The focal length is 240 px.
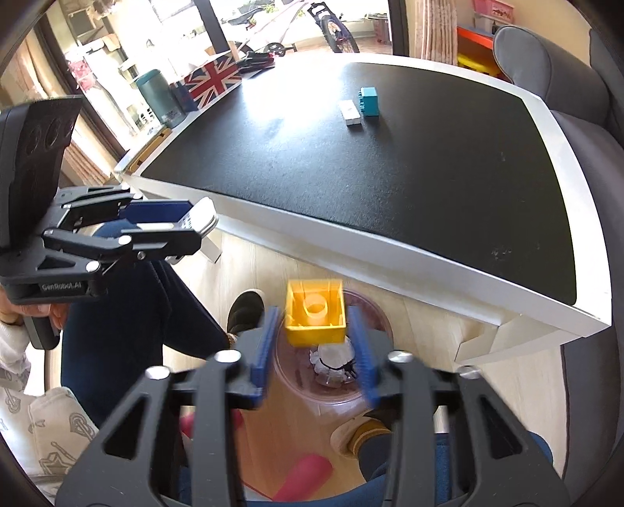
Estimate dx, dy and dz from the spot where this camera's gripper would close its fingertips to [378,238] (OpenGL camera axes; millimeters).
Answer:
(52, 48, -58)

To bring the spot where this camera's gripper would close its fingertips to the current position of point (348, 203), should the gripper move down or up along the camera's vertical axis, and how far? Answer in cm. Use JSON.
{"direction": "up", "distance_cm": 8.0}

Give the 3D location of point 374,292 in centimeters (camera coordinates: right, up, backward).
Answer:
(16.7, -10.6, -61.9)

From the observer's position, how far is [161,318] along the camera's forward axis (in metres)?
0.27

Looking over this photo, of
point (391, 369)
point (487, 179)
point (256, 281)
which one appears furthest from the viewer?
point (256, 281)

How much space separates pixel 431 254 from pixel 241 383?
0.16 metres

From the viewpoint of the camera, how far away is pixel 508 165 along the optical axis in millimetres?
193

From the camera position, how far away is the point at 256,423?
0.50 metres

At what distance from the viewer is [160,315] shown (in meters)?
0.27

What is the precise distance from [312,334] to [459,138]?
27.7cm

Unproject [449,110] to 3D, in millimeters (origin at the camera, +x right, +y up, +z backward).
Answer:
(197, 204, -259)

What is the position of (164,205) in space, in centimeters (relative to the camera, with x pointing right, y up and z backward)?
(-11.0, 3.5, -15.3)

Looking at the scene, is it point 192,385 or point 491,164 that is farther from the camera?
point 491,164

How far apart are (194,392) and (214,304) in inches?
27.65

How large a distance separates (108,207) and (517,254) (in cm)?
33.0

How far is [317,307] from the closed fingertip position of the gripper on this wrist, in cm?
1.6

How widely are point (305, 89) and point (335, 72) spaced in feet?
0.33

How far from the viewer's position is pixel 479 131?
0.751 ft

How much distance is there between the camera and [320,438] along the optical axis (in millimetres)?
457

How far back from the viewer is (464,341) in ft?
1.61

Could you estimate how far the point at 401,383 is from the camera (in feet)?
0.21

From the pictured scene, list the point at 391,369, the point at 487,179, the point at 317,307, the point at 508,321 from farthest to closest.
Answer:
the point at 508,321, the point at 487,179, the point at 317,307, the point at 391,369

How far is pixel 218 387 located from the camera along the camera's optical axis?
62mm

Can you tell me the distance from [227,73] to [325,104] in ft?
1.16

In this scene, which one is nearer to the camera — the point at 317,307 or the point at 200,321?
the point at 317,307

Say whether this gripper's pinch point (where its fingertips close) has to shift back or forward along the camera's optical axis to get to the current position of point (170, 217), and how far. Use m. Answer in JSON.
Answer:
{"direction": "forward", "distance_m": 0.030}

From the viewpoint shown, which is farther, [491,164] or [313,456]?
[313,456]
